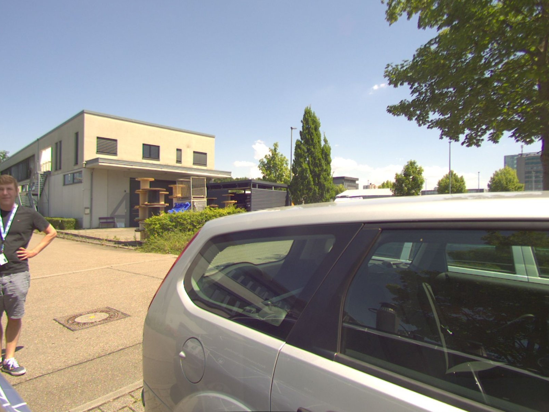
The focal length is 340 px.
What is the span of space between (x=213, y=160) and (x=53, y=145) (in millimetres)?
15609

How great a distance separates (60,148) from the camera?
31222 mm

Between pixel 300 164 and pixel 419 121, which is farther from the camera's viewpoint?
pixel 300 164

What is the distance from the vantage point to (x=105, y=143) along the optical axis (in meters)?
27.5

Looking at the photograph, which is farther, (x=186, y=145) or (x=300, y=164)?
(x=186, y=145)

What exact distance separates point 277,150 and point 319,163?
9160mm

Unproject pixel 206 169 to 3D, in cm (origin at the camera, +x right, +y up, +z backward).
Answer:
(-698, 360, -3454)

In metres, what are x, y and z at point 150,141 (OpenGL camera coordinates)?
(-11.13, 5.61, -30.24)

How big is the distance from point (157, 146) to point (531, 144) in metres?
27.5

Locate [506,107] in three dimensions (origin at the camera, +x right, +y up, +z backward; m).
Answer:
(5.28, 2.17, -7.98)

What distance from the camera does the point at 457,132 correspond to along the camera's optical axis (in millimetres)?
10771

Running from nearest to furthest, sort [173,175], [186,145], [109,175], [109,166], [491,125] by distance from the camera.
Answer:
1. [491,125]
2. [109,166]
3. [109,175]
4. [173,175]
5. [186,145]

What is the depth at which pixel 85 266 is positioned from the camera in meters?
9.07

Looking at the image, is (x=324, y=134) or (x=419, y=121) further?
(x=324, y=134)

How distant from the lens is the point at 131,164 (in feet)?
85.4

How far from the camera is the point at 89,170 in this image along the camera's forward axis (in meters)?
26.6

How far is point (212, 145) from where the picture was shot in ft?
115

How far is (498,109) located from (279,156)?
28.3 meters

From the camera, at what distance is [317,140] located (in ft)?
89.4

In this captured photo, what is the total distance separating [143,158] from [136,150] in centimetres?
93

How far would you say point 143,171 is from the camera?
90.0ft

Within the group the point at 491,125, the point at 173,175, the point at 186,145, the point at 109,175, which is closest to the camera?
the point at 491,125

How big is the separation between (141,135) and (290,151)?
13165mm
